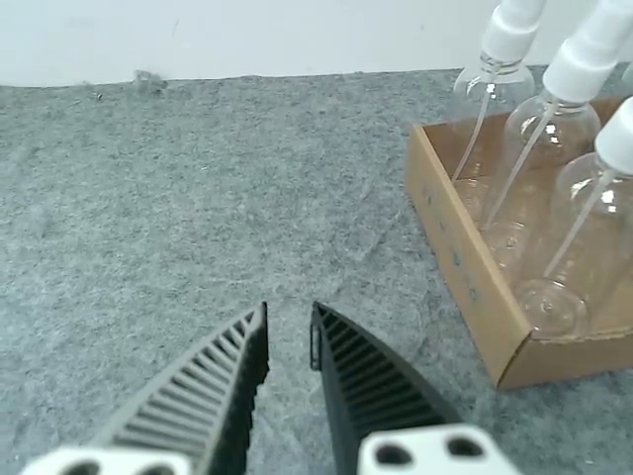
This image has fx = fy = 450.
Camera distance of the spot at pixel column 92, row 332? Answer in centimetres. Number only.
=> 26.9
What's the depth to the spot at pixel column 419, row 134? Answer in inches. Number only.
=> 11.5
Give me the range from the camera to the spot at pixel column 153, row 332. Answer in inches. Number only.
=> 10.5
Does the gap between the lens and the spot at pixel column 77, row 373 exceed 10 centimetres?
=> Yes
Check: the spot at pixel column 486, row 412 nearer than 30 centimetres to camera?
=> Yes
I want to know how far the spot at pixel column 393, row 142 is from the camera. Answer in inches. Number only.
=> 14.9
